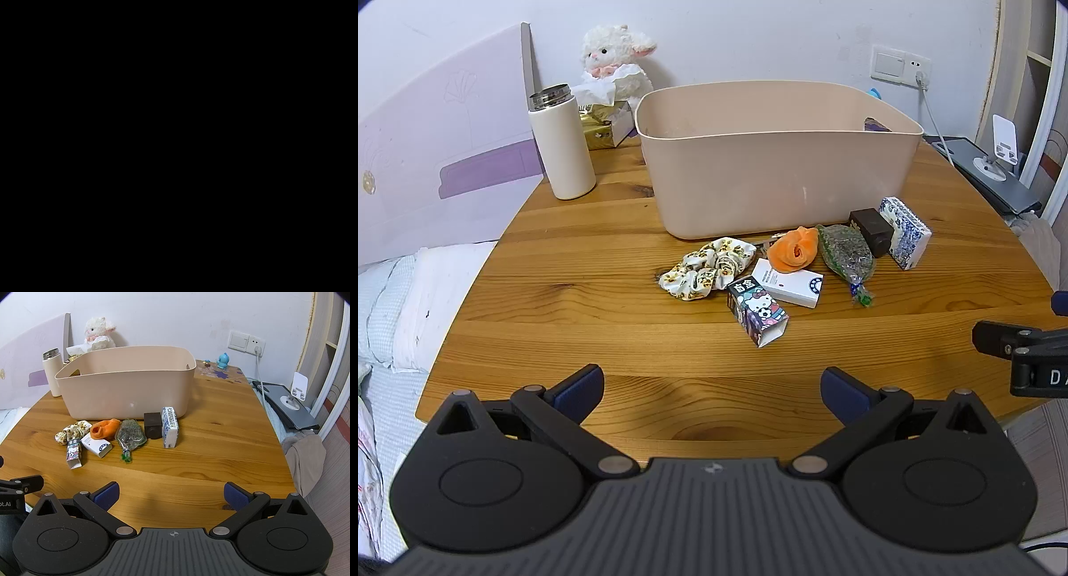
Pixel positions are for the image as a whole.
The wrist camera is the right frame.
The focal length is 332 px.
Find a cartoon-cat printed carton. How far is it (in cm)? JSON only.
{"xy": [757, 315], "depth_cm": 23.7}
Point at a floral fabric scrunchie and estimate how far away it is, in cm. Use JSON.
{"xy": [704, 270], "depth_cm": 27.3}
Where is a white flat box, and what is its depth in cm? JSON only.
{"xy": [794, 284], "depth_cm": 26.7}
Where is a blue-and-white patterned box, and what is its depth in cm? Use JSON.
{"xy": [905, 233], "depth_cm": 27.7}
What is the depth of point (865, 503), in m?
0.04
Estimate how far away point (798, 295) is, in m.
0.26
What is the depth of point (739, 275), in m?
0.30
